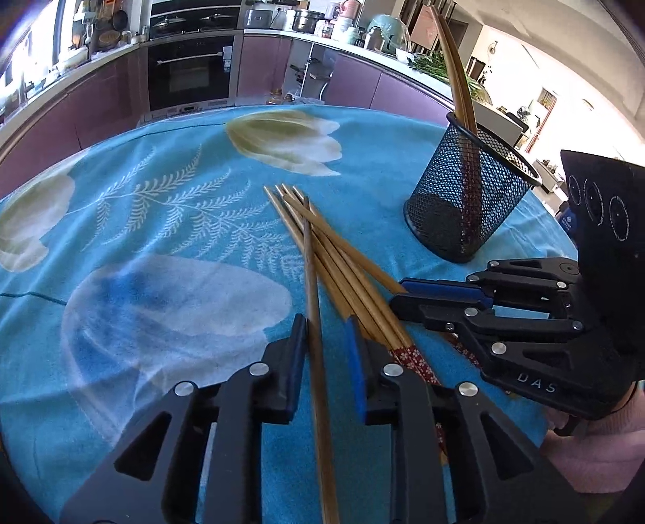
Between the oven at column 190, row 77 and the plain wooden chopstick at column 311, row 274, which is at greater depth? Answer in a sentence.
Ranking the oven at column 190, row 77 and the plain wooden chopstick at column 311, row 274 by depth, the farther comes out as the oven.

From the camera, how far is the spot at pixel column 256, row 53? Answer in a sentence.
The spot at pixel column 256, row 53 lies at roughly 1.560 metres from the camera.

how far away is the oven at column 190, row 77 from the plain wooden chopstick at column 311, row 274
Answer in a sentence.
The direct distance between the plain wooden chopstick at column 311, row 274 and the oven at column 190, row 77 works out to 2.380 metres.

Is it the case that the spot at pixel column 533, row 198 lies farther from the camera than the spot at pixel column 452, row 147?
yes

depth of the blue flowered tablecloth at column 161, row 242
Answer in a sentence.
The blue flowered tablecloth at column 161, row 242 has a depth from the camera of 0.135 metres.

